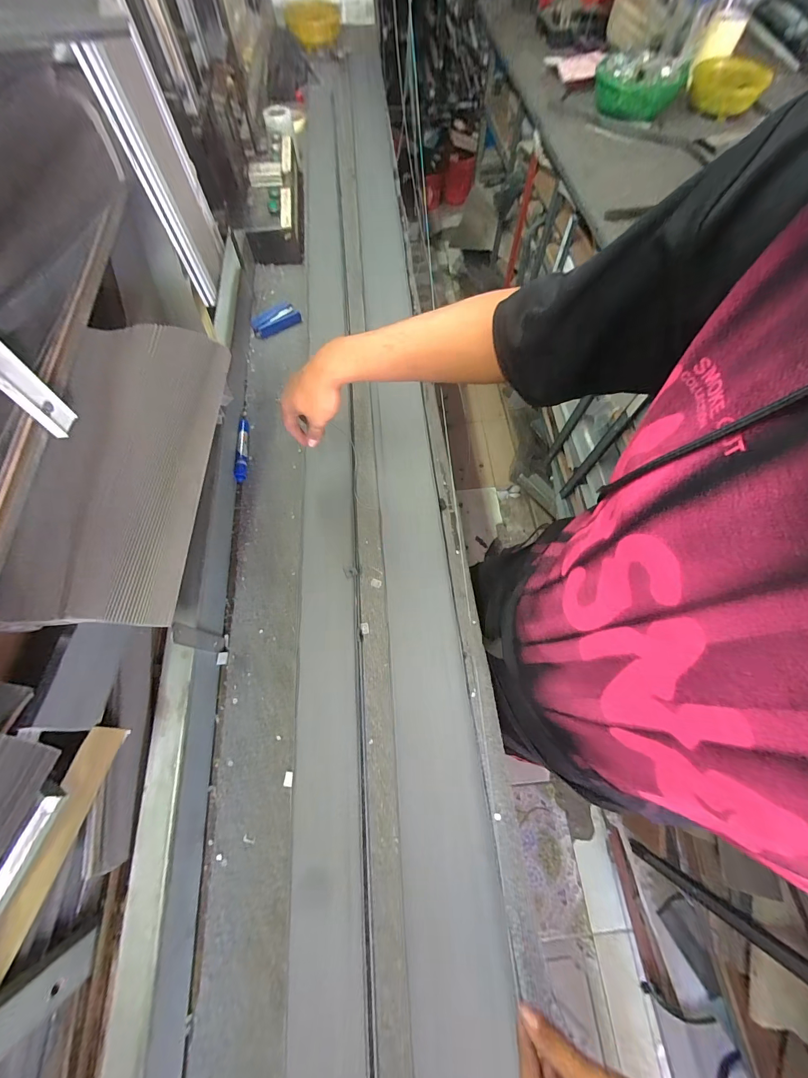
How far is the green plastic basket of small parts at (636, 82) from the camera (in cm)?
95.3
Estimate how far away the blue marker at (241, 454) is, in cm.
67.9
